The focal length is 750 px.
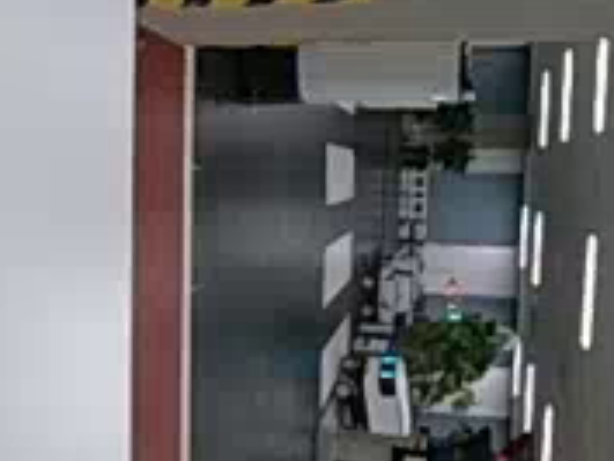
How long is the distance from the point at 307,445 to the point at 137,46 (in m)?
4.430

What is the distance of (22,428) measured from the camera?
0.396 m

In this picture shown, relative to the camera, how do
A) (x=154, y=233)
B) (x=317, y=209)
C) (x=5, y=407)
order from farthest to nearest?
(x=317, y=209) > (x=154, y=233) > (x=5, y=407)

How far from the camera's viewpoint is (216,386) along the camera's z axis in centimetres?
371.2

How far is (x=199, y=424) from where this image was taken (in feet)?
11.343

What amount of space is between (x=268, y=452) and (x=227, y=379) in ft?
3.766

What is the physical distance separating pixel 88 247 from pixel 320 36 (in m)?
2.273

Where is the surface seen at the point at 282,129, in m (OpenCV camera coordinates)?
(-0.164, -0.661, 4.945)

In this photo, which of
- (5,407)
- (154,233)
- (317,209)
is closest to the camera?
(5,407)

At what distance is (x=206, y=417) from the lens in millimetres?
3567

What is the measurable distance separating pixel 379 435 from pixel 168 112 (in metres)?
4.700

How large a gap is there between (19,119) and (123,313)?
0.552ft

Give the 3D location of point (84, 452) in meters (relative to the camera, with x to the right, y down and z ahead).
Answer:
(-0.139, 0.139, 0.465)

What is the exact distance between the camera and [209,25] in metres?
2.505

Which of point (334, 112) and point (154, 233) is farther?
point (334, 112)

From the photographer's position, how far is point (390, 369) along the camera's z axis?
760.1cm

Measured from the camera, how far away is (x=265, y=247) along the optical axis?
4559mm

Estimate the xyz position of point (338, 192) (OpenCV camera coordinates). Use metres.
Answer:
(0.302, -0.378, 7.474)

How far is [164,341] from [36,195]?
105.48 inches

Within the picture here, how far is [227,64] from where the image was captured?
3.663 meters

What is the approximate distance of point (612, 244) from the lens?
24.636 ft

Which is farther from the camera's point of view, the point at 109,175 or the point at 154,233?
the point at 154,233
